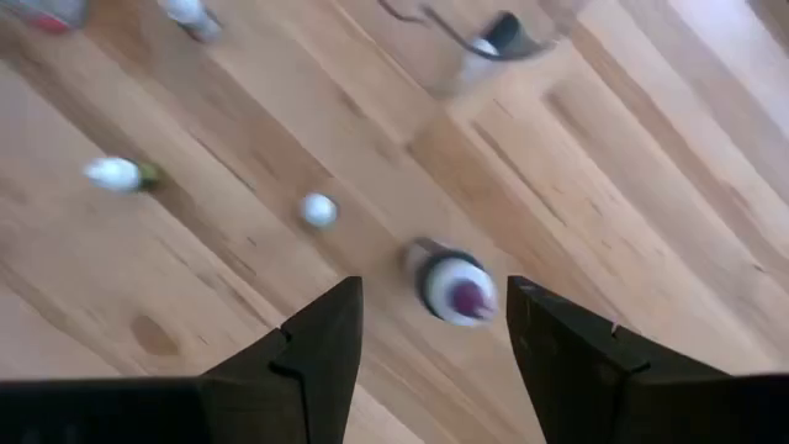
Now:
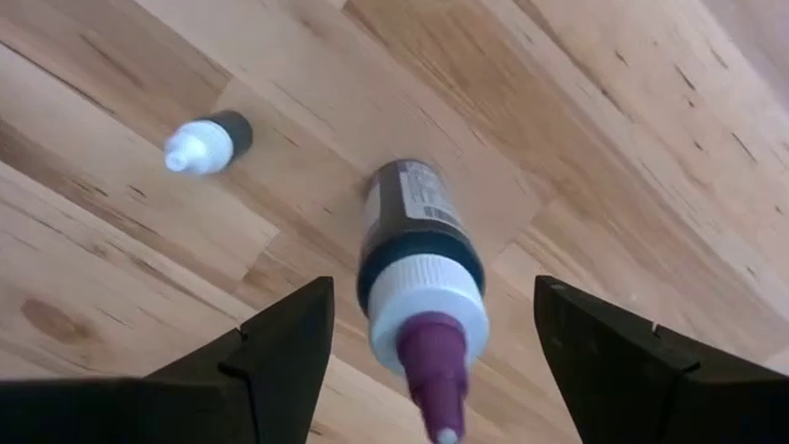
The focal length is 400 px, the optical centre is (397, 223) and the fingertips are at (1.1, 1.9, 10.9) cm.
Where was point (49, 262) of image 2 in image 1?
[170, 287]
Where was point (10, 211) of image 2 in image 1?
[159, 246]
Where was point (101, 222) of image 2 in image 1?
[219, 261]
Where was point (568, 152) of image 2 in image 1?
[530, 243]
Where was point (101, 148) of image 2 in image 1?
[237, 211]
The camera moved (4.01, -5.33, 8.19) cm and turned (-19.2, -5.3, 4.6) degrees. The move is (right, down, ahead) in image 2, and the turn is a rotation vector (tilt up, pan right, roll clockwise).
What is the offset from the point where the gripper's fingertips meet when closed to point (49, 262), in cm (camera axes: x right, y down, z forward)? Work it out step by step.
Match in image 1: (170, 287)
Lens distortion: small
With the camera's turn undone = (170, 287) rotated by (19.2, 5.3, -4.6) degrees = (218, 168)
Disparity in x = 218 - 49 = 169 px
Pixels from centre = 218 - 397 = -179 px
Depth = (focal length * move right - pixels from centre * move ahead) / disparity = (400 * 4.01 - (-179) * 8.19) / 169 = (1604 - (-1466.01)) / 169 = 3070.01 / 169 = 18.2 cm
Right of the camera ~ -16.0 cm
Down from the camera ~ 1.8 cm
Offset = (right, down, depth) - fingertips = (-16.0, 1.8, 18.2) - (1.1, 1.9, 10.9) = (-17.1, -0.1, 7.3) cm
If I closed now, would that point be between the fingertips? no
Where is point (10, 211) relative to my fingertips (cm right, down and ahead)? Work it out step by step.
Match in image 1: (159, 246)
Lens distortion: small
With the camera's turn undone = (159, 246) rotated by (19.2, 5.3, -4.6) degrees = (198, 129)
Disparity in x = 198 - 10 = 188 px
Pixels from centre = 198 - 397 = -199 px
Depth = (focal length * move right - pixels from centre * move ahead) / disparity = (400 * 4.01 - (-199) * 8.19) / 188 = (1604 - (-1629.81)) / 188 = 3233.81 / 188 = 17.2 cm
Right of the camera ~ -16.9 cm
Down from the camera ~ -0.5 cm
Offset = (right, down, depth) - fingertips = (-16.9, -0.5, 17.2) - (1.1, 1.9, 10.9) = (-18.0, -2.4, 6.3) cm
If I closed now, would that point be between the fingertips? no
